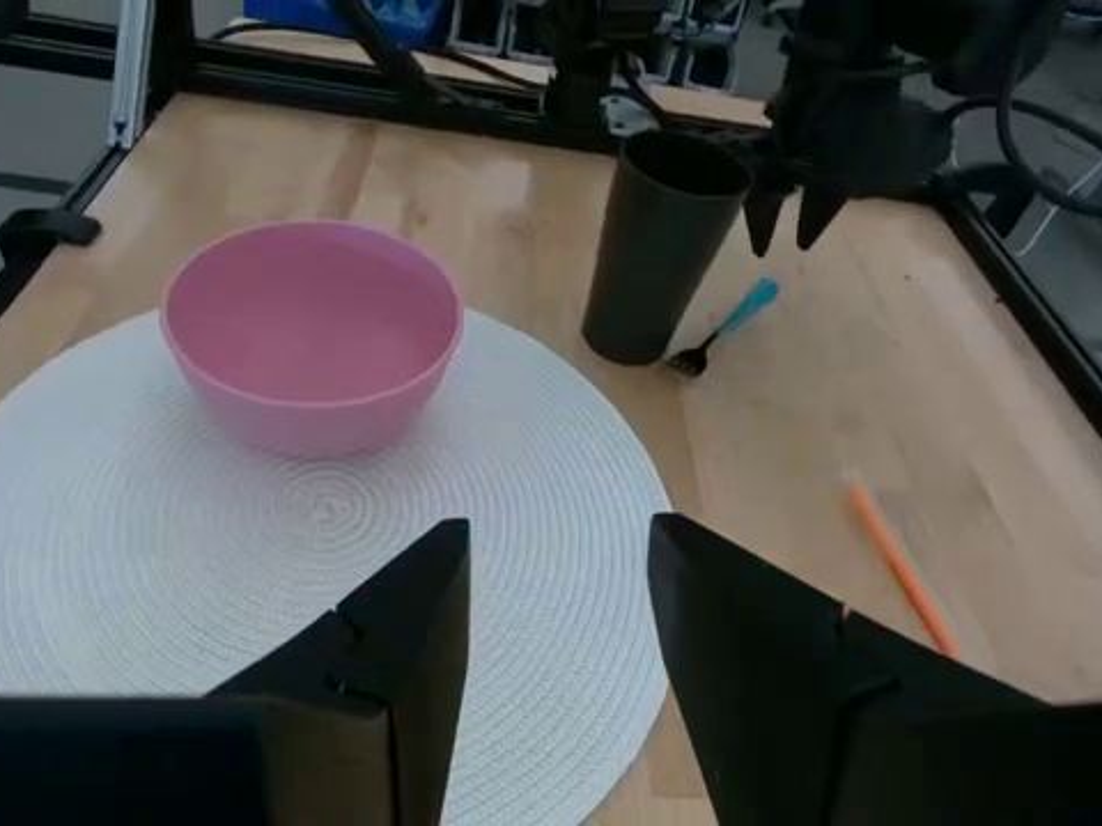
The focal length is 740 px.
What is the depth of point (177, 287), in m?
0.371
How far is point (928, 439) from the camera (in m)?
0.477
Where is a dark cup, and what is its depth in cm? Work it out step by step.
Position in the image: (660, 244)
Endpoints: (635, 363), (693, 133)
Apparent size = √((693 − 635)² + (363 − 133)²) = 237 px
True size ≈ 14.3 cm
Depth = focal length × true size / apparent size = 740 × 14.3 / 237 = 44.6 cm
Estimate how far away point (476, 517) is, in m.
0.381
